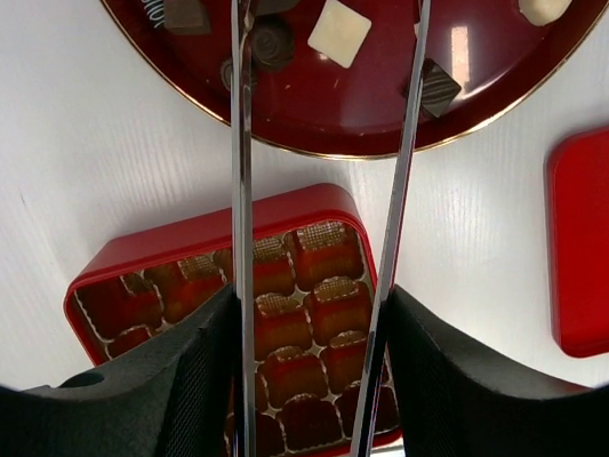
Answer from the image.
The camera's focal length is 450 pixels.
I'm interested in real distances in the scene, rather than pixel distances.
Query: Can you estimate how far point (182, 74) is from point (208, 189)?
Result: 7.4 centimetres
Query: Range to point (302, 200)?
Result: 27.6 centimetres
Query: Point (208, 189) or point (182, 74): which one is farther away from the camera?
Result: Point (208, 189)
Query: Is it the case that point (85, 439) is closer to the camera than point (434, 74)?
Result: Yes
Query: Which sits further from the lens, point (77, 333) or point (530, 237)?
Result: Point (530, 237)
